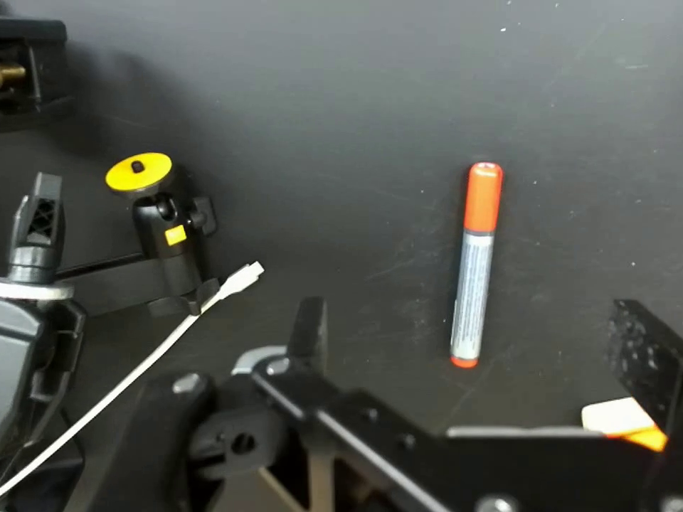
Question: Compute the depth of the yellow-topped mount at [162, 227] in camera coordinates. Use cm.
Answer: 29 cm

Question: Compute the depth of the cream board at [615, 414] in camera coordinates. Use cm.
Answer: 34 cm

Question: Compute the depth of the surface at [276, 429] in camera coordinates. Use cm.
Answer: 11 cm

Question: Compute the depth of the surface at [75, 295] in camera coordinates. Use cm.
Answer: 28 cm

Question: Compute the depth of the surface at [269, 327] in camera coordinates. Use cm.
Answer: 35 cm

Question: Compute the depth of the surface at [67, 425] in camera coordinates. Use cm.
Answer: 40 cm

